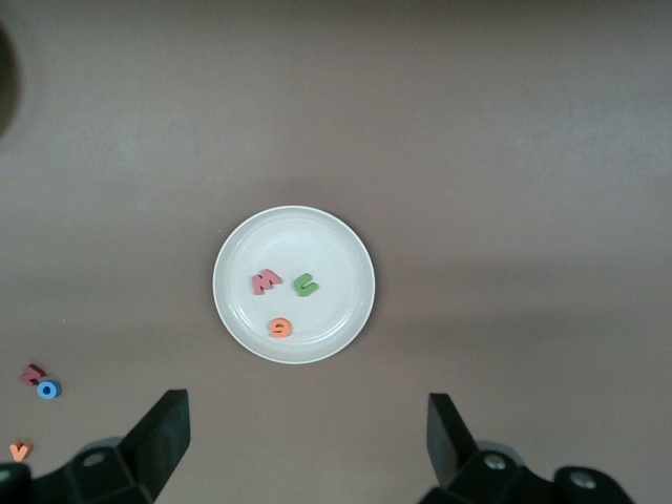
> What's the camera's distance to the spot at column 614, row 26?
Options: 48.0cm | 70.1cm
48.0cm
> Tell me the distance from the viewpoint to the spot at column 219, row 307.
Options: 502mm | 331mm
502mm
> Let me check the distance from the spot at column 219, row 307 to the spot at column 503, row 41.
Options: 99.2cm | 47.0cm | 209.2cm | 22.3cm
47.0cm
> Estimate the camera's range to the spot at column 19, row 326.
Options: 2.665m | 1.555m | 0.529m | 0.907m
0.529m
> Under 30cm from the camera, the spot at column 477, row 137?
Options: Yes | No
No
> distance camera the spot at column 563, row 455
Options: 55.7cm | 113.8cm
55.7cm
